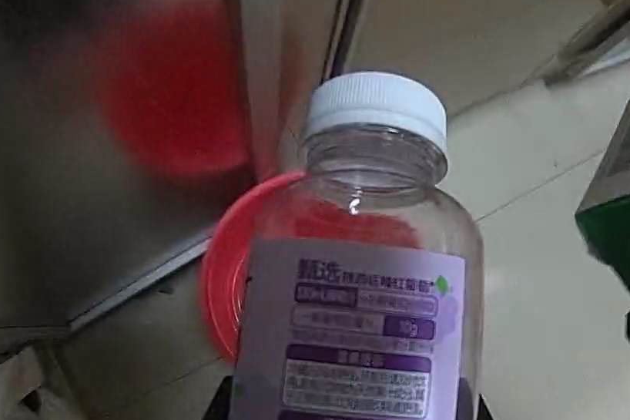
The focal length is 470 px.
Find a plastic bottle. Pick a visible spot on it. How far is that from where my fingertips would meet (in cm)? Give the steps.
Where the fingertips would meet: pixel (343, 384), depth ≈ 13.1 cm
Plastic bottle: pixel (360, 342), depth ≈ 8.4 cm
Forward = object depth - fingertip depth = 8.4 - 13.1 = -4.7 cm
Right of the fingertips ≈ 0.3 cm
Down from the fingertips ≈ -2.0 cm
Total distance = sqrt(forward^2 + right^2 + down^2) = sqrt((-4.7)^2 + 0.3^2 + (-2.0)^2) = 5.1 cm
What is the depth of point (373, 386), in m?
0.082
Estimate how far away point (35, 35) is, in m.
0.128
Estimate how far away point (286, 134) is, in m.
0.395
